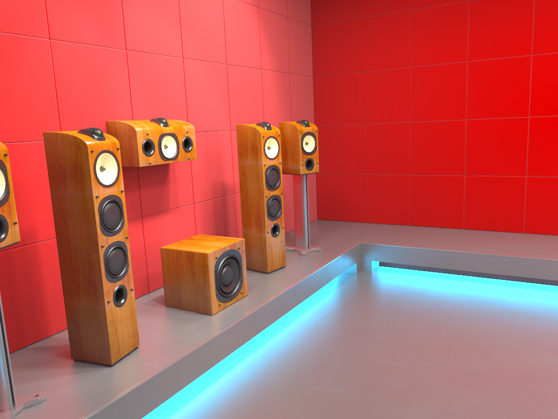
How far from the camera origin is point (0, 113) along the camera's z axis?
2.23 meters

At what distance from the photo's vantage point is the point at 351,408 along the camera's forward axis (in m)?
2.19

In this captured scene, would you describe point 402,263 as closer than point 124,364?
No

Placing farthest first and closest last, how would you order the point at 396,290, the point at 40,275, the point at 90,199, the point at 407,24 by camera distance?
the point at 407,24 → the point at 396,290 → the point at 40,275 → the point at 90,199

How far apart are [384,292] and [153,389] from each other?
2069 mm

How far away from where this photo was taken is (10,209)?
5.76ft

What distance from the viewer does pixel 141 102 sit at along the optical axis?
9.74ft

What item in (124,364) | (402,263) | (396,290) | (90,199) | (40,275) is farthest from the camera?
(402,263)

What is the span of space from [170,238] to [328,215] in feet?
7.49

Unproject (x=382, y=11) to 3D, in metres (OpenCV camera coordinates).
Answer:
(0.96, -1.84, 4.51)

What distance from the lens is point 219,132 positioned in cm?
366

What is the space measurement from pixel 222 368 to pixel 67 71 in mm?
1767

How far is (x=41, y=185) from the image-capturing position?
2424 millimetres

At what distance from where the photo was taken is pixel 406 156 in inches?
182

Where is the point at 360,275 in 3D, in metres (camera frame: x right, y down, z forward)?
(0.69, 0.55, 4.08)

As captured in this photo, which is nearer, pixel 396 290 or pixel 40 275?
pixel 40 275

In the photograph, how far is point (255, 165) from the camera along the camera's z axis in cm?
330

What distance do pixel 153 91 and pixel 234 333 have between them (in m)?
1.58

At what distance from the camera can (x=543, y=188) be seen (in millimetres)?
4092

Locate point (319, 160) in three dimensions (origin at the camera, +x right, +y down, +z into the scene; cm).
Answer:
(43, -51, 509)

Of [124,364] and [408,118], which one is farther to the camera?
[408,118]

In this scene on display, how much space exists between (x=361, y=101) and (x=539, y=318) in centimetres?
258

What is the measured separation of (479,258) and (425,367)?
1458 millimetres
